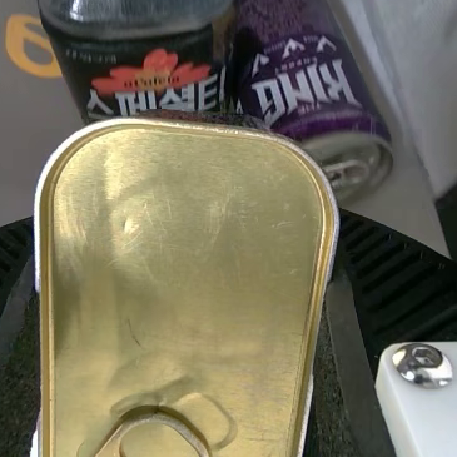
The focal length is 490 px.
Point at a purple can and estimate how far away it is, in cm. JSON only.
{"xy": [303, 51], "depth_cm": 19.2}
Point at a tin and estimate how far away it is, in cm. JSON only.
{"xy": [184, 288], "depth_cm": 9.7}
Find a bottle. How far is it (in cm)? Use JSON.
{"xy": [134, 1], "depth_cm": 15.5}
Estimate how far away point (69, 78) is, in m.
0.18
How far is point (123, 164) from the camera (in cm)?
9.2
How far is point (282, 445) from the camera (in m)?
0.10
